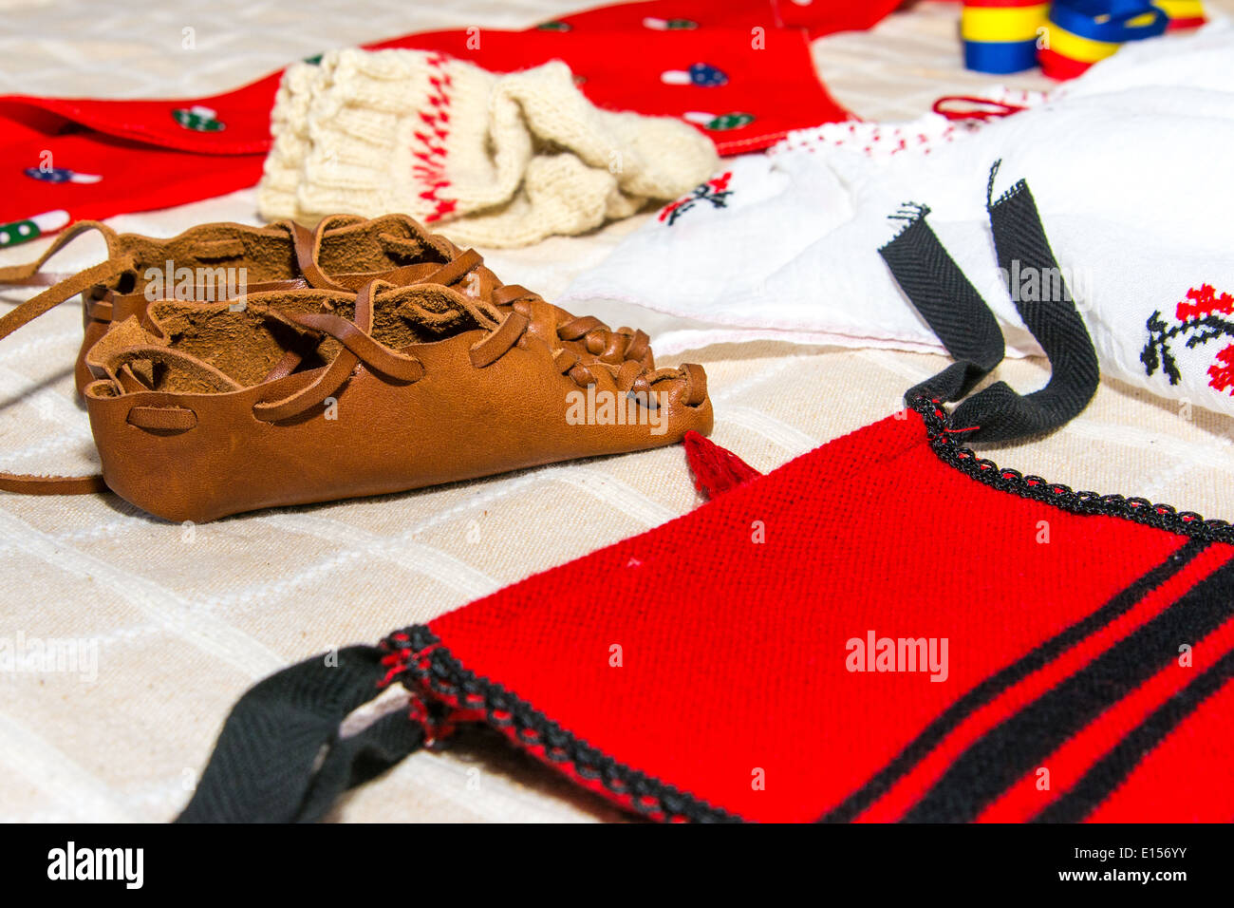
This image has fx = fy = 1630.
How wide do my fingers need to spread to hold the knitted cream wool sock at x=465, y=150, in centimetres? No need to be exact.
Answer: 8
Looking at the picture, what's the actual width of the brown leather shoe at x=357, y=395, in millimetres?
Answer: 69
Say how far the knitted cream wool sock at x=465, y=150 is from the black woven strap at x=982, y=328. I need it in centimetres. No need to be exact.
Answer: 27
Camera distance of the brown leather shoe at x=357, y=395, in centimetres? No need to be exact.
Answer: 56
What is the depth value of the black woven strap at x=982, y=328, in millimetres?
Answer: 645
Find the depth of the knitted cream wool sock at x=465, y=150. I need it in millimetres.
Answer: 782
